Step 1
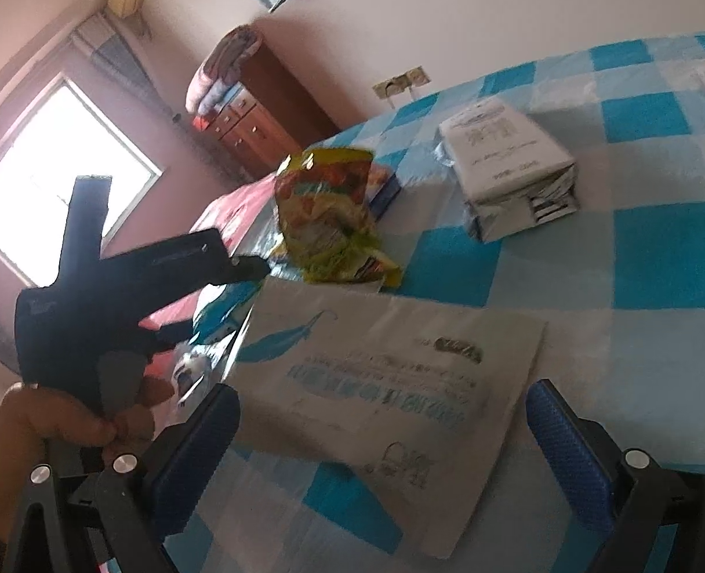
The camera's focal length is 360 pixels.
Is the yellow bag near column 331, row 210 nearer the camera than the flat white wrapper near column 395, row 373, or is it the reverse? flat white wrapper
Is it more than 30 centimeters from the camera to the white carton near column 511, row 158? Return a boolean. False
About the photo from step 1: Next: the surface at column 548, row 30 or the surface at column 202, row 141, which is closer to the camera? surface at column 548, row 30
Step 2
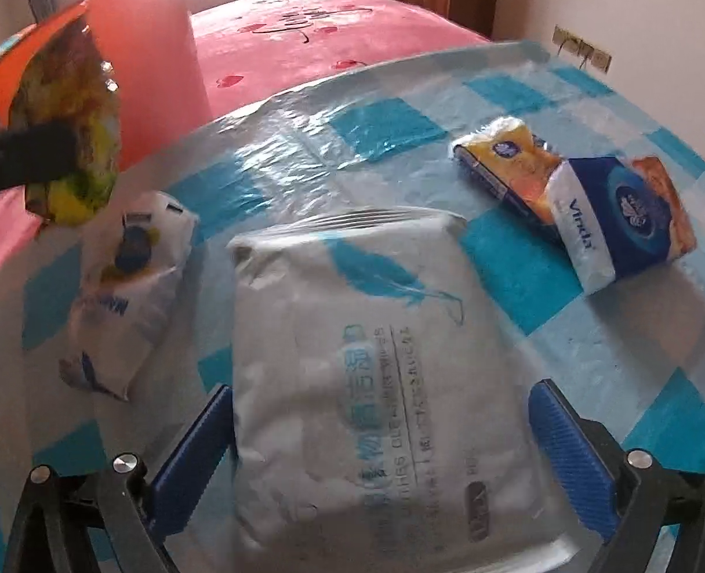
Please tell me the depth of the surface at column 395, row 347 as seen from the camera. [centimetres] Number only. 9.6
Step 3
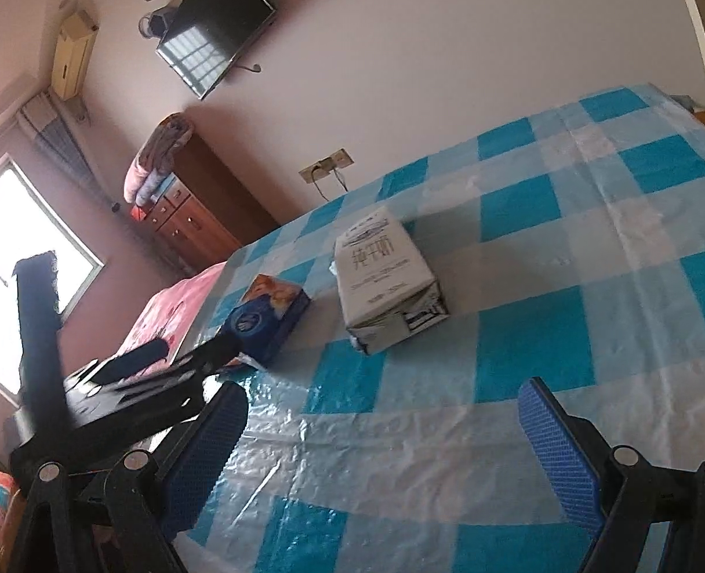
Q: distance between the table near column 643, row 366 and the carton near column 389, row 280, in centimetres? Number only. 13.6
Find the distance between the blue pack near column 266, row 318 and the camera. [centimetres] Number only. 27.1
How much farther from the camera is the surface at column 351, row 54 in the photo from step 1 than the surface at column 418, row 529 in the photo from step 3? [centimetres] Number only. 137.3
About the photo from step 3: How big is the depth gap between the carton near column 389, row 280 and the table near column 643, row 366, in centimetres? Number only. 9.1
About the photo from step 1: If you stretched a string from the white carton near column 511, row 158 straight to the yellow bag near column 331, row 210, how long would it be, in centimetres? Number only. 9.0
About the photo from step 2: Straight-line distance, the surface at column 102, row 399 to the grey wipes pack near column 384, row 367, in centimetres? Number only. 11.8
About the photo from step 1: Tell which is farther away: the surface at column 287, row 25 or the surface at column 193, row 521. surface at column 287, row 25
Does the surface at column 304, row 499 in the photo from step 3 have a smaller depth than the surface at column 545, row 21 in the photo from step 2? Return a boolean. True
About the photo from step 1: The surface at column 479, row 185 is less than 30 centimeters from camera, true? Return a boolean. True
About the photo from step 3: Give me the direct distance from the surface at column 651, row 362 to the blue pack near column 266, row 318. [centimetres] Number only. 24.9
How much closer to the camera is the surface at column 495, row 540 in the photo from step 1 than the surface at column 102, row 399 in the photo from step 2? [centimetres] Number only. 2.9
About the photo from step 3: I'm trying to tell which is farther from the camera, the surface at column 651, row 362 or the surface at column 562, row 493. surface at column 651, row 362
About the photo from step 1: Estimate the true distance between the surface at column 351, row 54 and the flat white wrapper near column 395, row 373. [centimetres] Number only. 180.6
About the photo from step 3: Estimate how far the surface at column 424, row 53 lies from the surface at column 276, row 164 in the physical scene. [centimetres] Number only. 102.6
